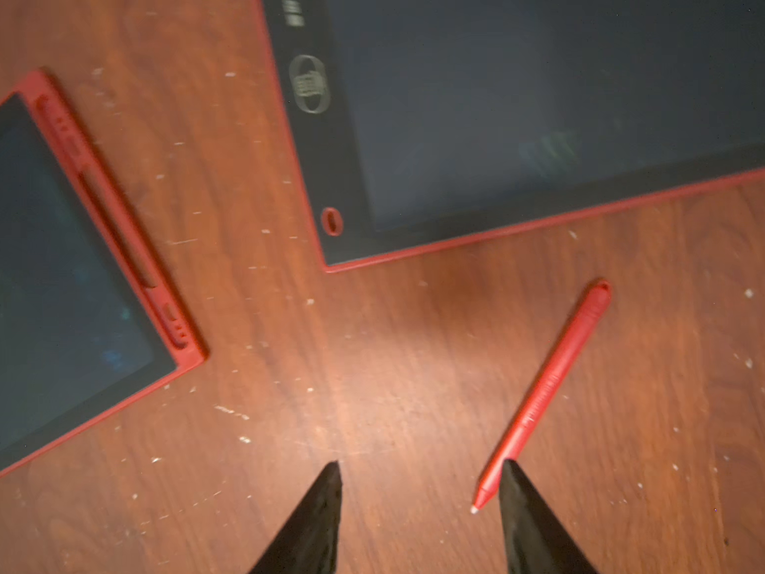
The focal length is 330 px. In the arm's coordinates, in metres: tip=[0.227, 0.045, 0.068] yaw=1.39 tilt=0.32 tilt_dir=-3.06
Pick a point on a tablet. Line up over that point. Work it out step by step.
Tablet: at (78, 329)
Where the gripper would land: (441, 392)
Gap right in the image ~ -0.180 m
Gap up in the image ~ 0.022 m
Image right, in the arm's axes = (cos(yaw), sin(yaw)) = (cos(1.39), sin(1.39)) = (0.180, 0.984)
Image up, in the arm's axes = (-sin(yaw), cos(yaw)) = (-0.984, 0.180)
Move = gap right * image right + gap up * image up = -0.180 * (0.180, 0.984) + 0.022 * (-0.984, 0.180) = (-0.054, -0.173) m
Goal = tip + move = (0.227, 0.045) + (-0.054, -0.173) = (0.173, -0.128) m
Length of the move = sqrt((-0.054)**2 + (-0.173)**2) = 0.181 m
Lined up before moving (within 0.02 m)? 0.181 >= 0.02, so no
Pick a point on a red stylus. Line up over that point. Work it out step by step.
Red stylus: at (596, 300)
Where the gripper would land: (441, 392)
Gap right in the image ~ 0.063 m
Gap up in the image ~ 0.042 m
Image right, in the arm's axes = (cos(yaw), sin(yaw)) = (cos(1.39), sin(1.39)) = (0.180, 0.984)
Image up, in the arm's axes = (-sin(yaw), cos(yaw)) = (-0.984, 0.180)
Move = gap right * image right + gap up * image up = 0.063 * (0.180, 0.984) + 0.042 * (-0.984, 0.180) = (-0.030, 0.070) m
Goal = tip + move = (0.227, 0.045) + (-0.030, 0.070) = (0.197, 0.115) m
Length of the move = sqrt((-0.030)**2 + 0.070**2) = 0.076 m
Lined up before moving (within 0.02 m)? 0.076 >= 0.02, so no
